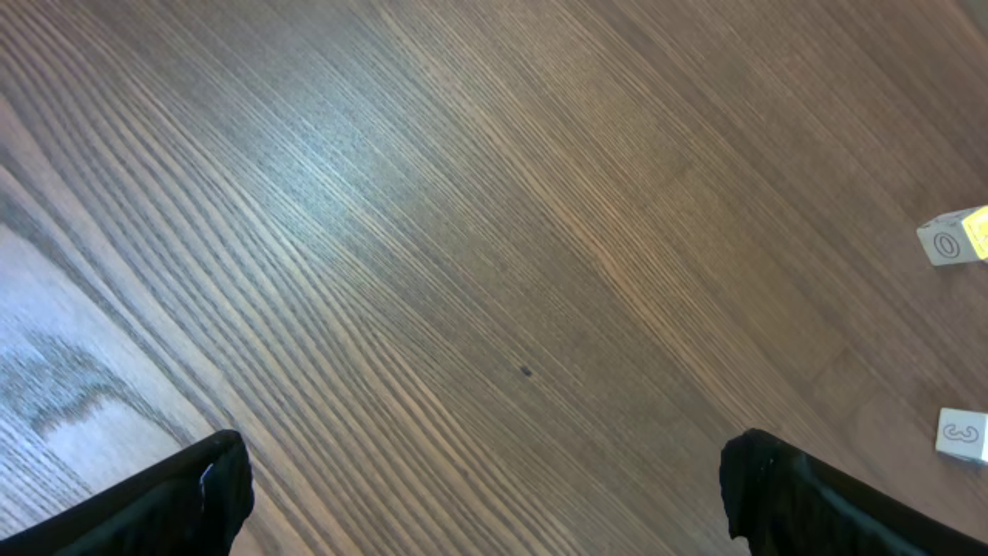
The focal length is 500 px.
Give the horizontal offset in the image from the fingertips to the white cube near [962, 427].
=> Probably 31.4 centimetres right.
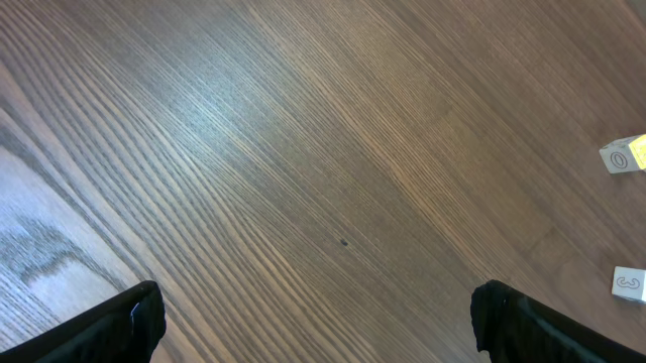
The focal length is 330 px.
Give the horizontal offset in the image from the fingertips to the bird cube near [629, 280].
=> Probably 31.3 centimetres right.
